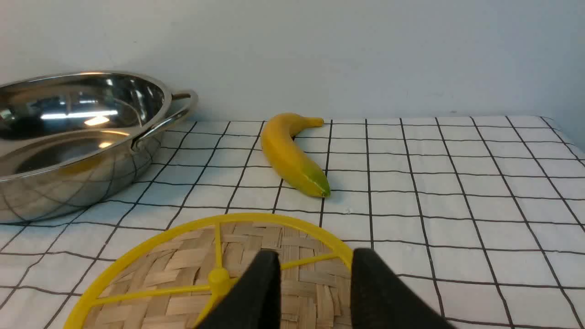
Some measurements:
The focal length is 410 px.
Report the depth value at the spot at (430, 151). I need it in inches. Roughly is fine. 20 inches.
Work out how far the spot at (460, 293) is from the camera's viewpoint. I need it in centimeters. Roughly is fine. The depth is 32 centimeters.
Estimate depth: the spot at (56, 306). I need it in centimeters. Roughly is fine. About 33 centimeters.
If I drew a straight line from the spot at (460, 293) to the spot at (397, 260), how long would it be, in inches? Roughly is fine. About 2 inches, straight-line.
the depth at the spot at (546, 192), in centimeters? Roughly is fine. 43 centimeters from the camera.
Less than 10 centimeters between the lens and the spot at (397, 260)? no
